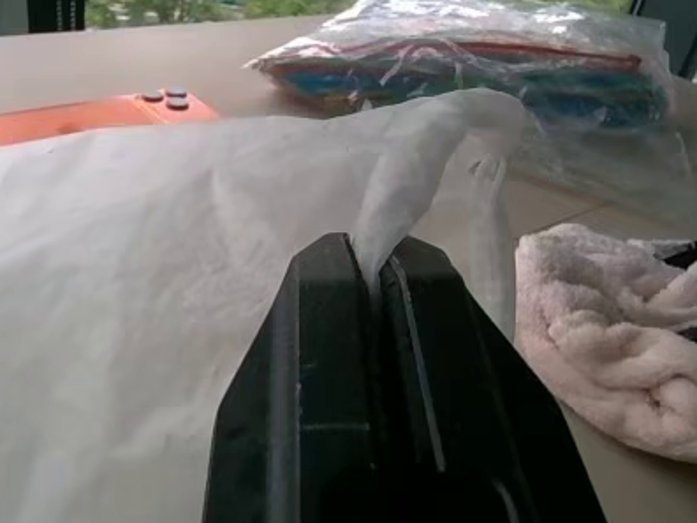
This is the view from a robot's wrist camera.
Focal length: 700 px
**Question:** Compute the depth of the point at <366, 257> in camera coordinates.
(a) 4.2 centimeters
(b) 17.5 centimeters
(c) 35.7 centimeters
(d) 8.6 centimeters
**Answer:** (d)

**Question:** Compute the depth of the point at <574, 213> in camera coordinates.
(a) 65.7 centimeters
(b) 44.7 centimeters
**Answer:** (b)

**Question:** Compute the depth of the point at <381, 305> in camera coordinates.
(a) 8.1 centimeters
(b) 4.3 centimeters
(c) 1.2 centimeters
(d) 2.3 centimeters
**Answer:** (a)

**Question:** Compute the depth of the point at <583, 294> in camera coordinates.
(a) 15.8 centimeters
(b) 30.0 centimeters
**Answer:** (b)

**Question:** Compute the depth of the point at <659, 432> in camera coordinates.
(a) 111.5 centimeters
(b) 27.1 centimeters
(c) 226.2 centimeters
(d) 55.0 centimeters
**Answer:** (b)

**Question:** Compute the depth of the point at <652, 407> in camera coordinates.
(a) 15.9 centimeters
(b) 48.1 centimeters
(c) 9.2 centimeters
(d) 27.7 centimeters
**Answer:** (d)

